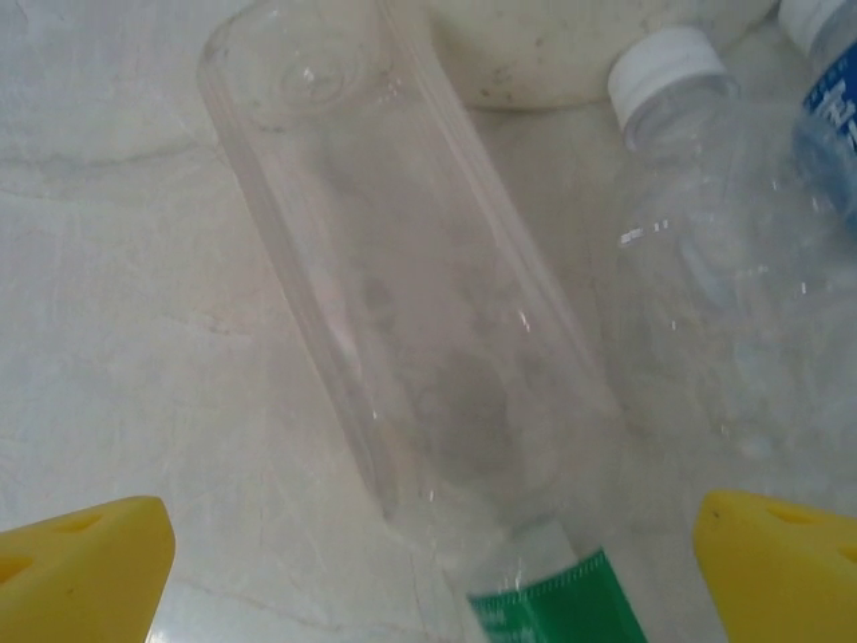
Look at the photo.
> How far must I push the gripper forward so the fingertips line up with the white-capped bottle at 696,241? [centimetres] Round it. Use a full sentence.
The forward distance from the fingertips along the gripper's pointing direction to the white-capped bottle at 696,241 is 9 cm.
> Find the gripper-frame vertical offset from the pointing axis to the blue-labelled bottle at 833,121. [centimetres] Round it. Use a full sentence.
The gripper's vertical error to the blue-labelled bottle at 833,121, expressed in its own frame, is 6 cm up.
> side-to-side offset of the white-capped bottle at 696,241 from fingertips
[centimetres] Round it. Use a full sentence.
The off-center distance of the white-capped bottle at 696,241 from the gripper centerline is 9 cm to the right.
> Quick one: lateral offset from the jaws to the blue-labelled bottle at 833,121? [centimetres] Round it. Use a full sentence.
Centering the tool tip on the blue-labelled bottle at 833,121 calls for a sideways translation of 11 cm to the right.
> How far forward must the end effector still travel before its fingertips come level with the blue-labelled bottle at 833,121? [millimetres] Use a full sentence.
In the gripper's forward direction, the gap from the tips to the blue-labelled bottle at 833,121 measures 78 mm.
